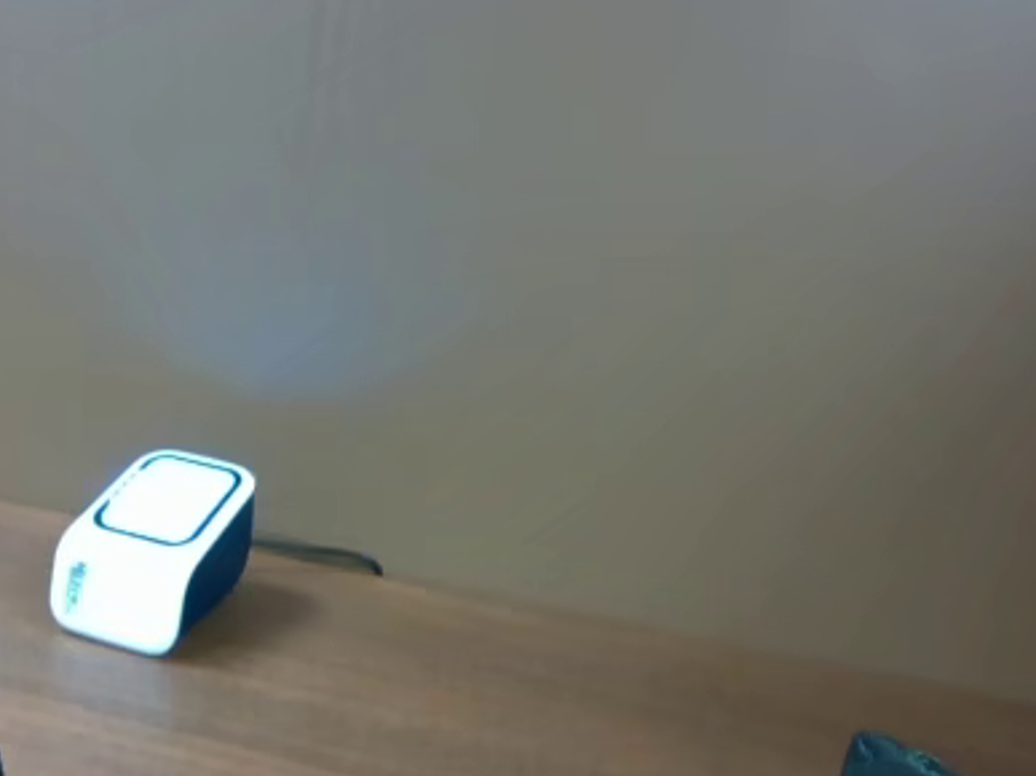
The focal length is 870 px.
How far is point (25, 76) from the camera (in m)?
0.605
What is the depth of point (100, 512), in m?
0.543
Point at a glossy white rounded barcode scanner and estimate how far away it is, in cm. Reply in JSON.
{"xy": [153, 547], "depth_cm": 51.7}
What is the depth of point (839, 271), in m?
0.544
